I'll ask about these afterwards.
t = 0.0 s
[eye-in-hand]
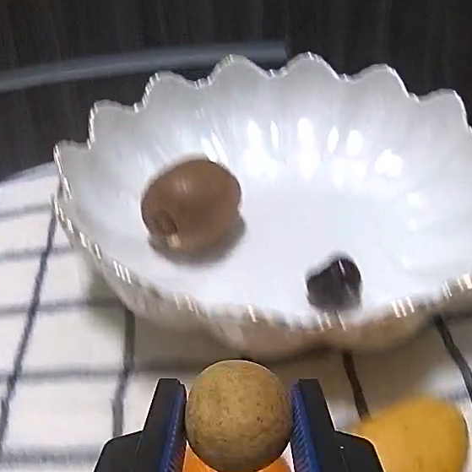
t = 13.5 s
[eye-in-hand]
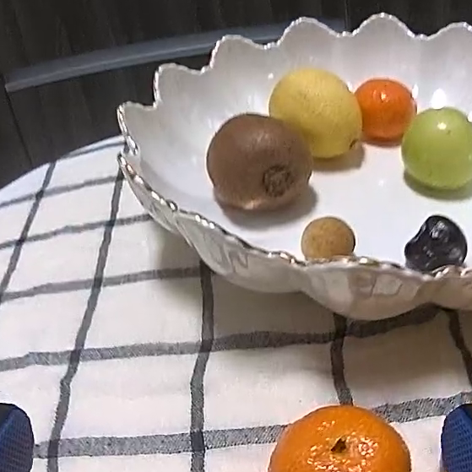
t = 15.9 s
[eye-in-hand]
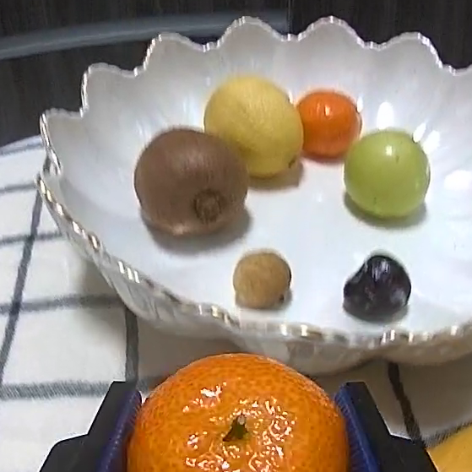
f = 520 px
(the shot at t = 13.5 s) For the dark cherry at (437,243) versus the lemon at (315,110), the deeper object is the lemon.
